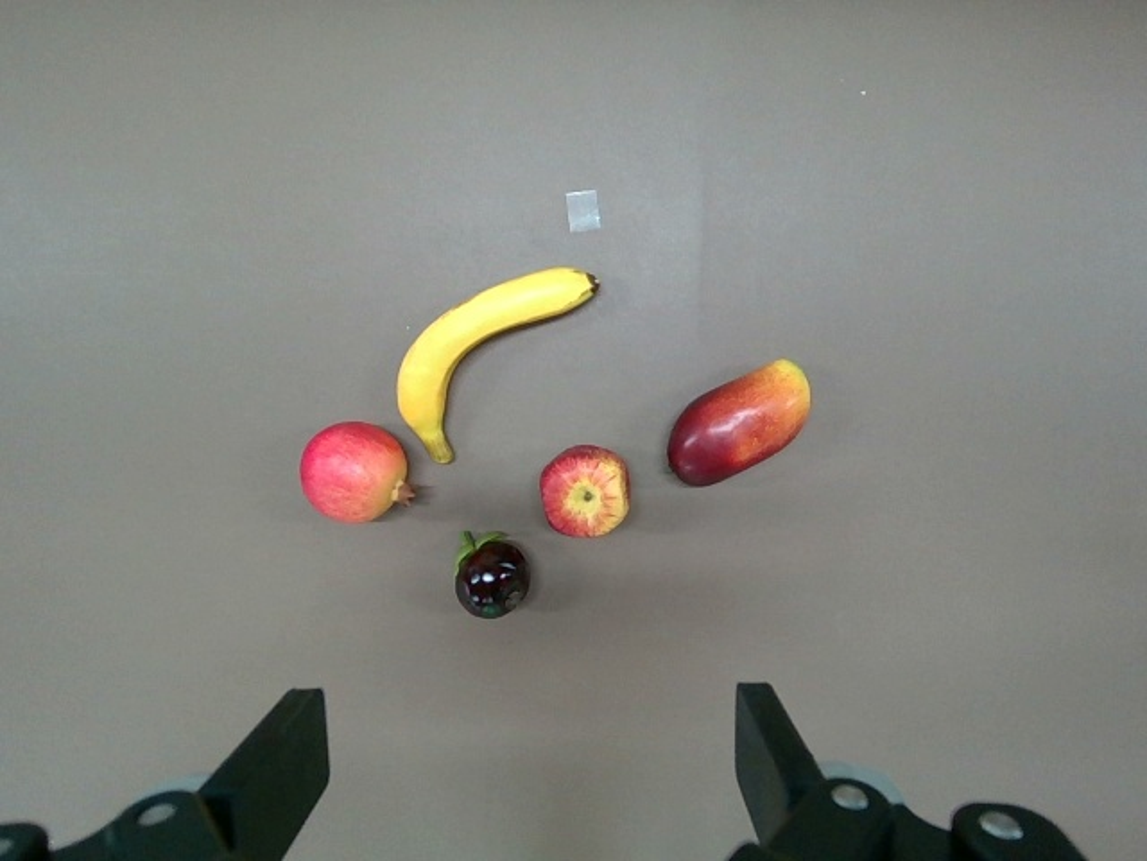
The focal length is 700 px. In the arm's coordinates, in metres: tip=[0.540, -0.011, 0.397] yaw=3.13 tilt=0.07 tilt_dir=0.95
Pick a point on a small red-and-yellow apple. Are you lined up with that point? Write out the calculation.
Small red-and-yellow apple: at (583, 483)
Where the gripper would land: (585, 451)
Gap right in the image ≈ -0.002 m
Gap up in the image ≈ -0.021 m
Image right, in the arm's axes = (cos(yaw), sin(yaw)) = (cos(3.13), sin(3.13)) = (-1.000, 0.012)
Image up, in the arm's axes = (-sin(yaw), cos(yaw)) = (-0.012, -1.000)
Move = gap right × image right + gap up × image up = -0.002 × (-1.000, 0.012) + (-0.021) × (-0.012, -1.000) = (0.002, 0.021) m
Target = tip + move = (0.540, -0.011) + (0.002, 0.021) = (0.542, 0.010) m
Length of the move = √(0.002² + 0.021²) = 0.021 m
Lined up (within 0.02 m)? 0.021 ≥ 0.02, so no
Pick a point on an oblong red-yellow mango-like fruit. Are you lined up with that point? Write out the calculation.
Oblong red-yellow mango-like fruit: at (750, 417)
Where the gripper would land: (585, 451)
Gap right in the image ≈ 0.120 m
Gap up in the image ≈ 0.025 m
Image right, in the arm's axes = (cos(yaw), sin(yaw)) = (cos(3.13), sin(3.13)) = (-1.000, 0.012)
Image up, in the arm's axes = (-sin(yaw), cos(yaw)) = (-0.012, -1.000)
Move = gap right × image right + gap up × image up = 0.120 × (-1.000, 0.012) + 0.025 × (-0.012, -1.000) = (-0.120, -0.024) m
Target = tip + move = (0.540, -0.011) + (-0.120, -0.024) = (0.420, -0.035) m
Length of the move = √((-0.120)² + (-0.024)²) = 0.122 m
Lined up (within 0.02 m)? 0.122 ≥ 0.02, so no
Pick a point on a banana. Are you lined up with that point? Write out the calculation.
Banana: at (534, 296)
Where the gripper would land: (585, 451)
Gap right in the image ≈ -0.036 m
Gap up in the image ≈ 0.115 m
Image right, in the arm's axes = (cos(yaw), sin(yaw)) = (cos(3.13), sin(3.13)) = (-1.000, 0.012)
Image up, in the arm's axes = (-sin(yaw), cos(yaw)) = (-0.012, -1.000)
Move = gap right × image right + gap up × image up = -0.036 × (-1.000, 0.012) + 0.115 × (-0.012, -1.000) = (0.035, -0.115) m
Target = tip + move = (0.540, -0.011) + (0.035, -0.115) = (0.575, -0.126) m
Length of the move = √(0.035² + (-0.115)²) = 0.120 m
Lined up (within 0.02 m)? 0.120 ≥ 0.02, so no
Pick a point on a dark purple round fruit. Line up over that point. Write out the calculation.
Dark purple round fruit: at (491, 582)
Where the gripper would land: (585, 451)
Gap right in the image ≈ -0.073 m
Gap up in the image ≈ -0.099 m
Image right, in the arm's axes = (cos(yaw), sin(yaw)) = (cos(3.13), sin(3.13)) = (-1.000, 0.012)
Image up, in the arm's axes = (-sin(yaw), cos(yaw)) = (-0.012, -1.000)
Move = gap right × image right + gap up × image up = -0.073 × (-1.000, 0.012) + (-0.099) × (-0.012, -1.000) = (0.074, 0.098) m
Target = tip + move = (0.540, -0.011) + (0.074, 0.098) = (0.614, 0.087) m
Length of the move = √(0.074² + 0.098²) = 0.123 m
Lined up before moving (within 0.02 m)? 0.123 ≥ 0.02, so no
